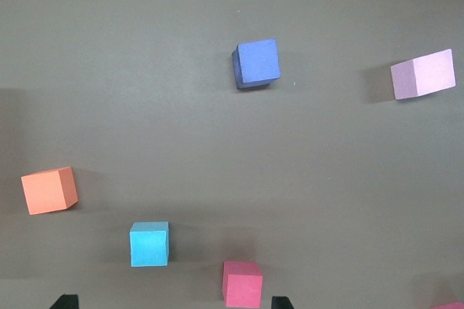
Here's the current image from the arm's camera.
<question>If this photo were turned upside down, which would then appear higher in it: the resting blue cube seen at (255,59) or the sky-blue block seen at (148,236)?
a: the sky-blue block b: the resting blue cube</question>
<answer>a</answer>
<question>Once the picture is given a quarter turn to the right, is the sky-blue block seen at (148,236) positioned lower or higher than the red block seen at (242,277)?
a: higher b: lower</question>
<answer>a</answer>
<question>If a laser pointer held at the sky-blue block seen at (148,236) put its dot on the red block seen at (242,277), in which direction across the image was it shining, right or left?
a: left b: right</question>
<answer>b</answer>
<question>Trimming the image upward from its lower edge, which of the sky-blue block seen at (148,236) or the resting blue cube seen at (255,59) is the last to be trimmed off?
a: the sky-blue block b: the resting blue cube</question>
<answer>b</answer>
